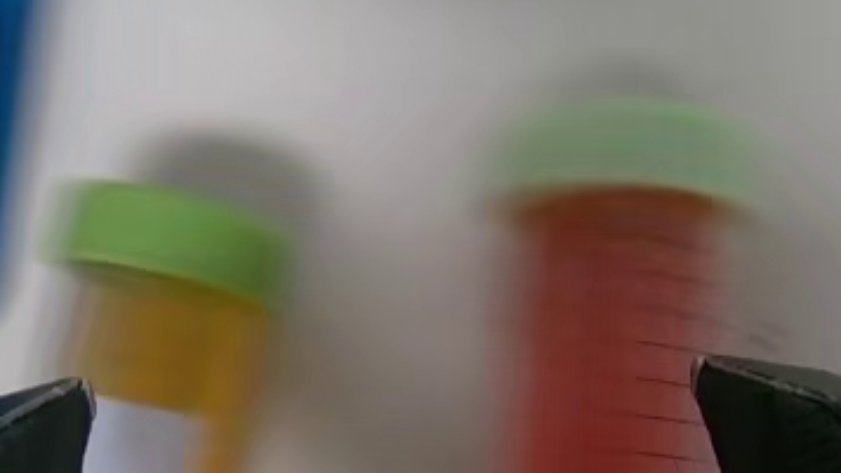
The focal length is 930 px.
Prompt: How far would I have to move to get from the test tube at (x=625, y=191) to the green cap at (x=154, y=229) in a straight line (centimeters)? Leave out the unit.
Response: 6.2

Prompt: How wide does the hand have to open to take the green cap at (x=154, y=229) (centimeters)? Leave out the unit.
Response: 1.2

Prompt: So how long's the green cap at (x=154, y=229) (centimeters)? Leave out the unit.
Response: 3.1

